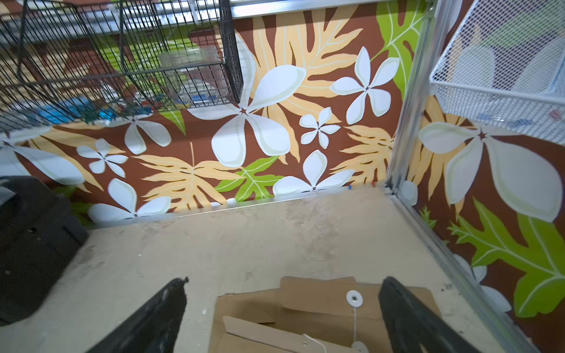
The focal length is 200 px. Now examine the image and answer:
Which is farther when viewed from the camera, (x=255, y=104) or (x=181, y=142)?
(x=181, y=142)

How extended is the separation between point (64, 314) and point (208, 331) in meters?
0.271

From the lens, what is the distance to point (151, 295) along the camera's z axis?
0.356 m

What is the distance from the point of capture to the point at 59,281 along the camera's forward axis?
0.397 m

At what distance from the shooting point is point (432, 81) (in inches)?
8.54

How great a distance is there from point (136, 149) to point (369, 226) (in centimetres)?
54.6

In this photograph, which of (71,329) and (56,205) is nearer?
(71,329)

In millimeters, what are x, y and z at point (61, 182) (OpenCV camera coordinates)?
(-532, 15, 477)

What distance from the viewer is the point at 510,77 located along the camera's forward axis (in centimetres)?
22.8

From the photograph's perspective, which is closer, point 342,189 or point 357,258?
point 357,258

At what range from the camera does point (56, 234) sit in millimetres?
402

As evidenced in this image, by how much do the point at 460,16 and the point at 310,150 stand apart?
13.45 inches

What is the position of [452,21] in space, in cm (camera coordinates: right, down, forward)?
(30.3, -25.5, 34.9)

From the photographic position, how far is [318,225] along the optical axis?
44.2cm

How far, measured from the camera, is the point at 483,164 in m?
0.329

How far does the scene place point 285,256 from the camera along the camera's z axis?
1.286 ft

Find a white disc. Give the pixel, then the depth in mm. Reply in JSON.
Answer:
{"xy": [354, 297], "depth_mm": 317}

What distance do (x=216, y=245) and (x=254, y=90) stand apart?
316 millimetres
